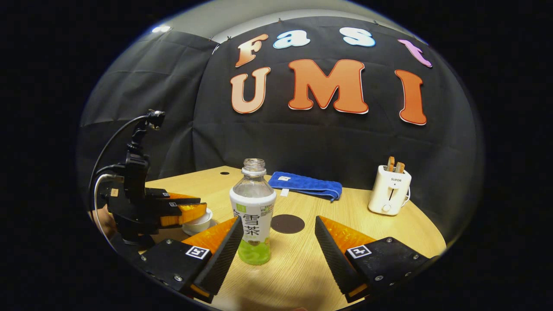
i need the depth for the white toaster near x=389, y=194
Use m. 0.321 m
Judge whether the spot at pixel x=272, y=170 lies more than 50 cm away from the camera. yes
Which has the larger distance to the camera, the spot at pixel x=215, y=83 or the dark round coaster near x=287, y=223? the spot at pixel x=215, y=83
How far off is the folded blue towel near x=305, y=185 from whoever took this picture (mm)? 575 mm
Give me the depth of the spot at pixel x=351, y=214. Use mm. 386 mm
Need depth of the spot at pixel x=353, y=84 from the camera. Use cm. 44.2 cm
